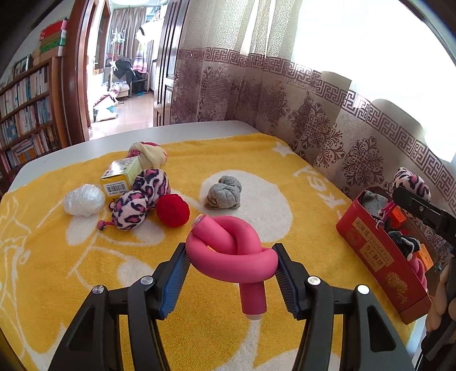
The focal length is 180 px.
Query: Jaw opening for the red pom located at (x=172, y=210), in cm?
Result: 4.0 centimetres
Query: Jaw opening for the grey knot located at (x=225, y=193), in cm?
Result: 4.1 centimetres
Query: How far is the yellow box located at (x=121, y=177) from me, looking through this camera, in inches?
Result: 7.2 inches
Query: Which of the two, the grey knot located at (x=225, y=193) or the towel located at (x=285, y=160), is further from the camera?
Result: the towel
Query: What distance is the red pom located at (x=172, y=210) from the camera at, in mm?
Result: 183 millimetres
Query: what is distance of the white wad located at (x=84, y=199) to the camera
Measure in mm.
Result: 162 millimetres
